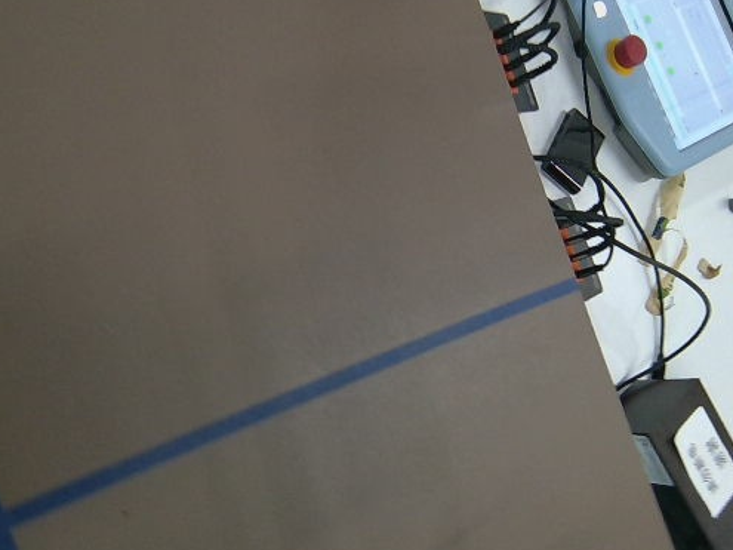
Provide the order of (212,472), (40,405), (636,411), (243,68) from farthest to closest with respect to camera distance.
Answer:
(636,411) → (243,68) → (212,472) → (40,405)

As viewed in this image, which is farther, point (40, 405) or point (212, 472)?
point (212, 472)

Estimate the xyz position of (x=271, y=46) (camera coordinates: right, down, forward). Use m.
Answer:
(-0.059, -0.140, 0.424)

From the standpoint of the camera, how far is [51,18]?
1.201 feet

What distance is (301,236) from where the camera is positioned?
1.357 feet

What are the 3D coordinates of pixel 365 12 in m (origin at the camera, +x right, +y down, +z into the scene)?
(-0.001, -0.173, 0.460)

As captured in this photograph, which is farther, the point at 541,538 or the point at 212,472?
the point at 541,538

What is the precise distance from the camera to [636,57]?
65.5 cm

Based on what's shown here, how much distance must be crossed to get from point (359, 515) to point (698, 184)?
542 millimetres

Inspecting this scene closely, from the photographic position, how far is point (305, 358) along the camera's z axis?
40.2 centimetres

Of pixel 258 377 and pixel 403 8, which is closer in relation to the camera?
pixel 258 377

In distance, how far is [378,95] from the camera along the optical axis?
45.5 cm

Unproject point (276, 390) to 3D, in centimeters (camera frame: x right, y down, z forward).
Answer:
(-5.2, 6.7, 39.1)

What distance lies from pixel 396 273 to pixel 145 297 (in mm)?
157

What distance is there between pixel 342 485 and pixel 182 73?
0.846 ft

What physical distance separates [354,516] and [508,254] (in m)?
0.206

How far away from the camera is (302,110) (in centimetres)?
42.7

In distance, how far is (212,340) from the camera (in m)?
0.378

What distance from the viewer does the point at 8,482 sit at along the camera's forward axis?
0.321 m

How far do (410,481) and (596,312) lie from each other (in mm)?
307

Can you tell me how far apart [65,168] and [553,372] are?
34.0 centimetres

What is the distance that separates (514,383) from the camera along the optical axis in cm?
46.8

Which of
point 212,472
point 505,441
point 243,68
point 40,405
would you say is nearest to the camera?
point 40,405
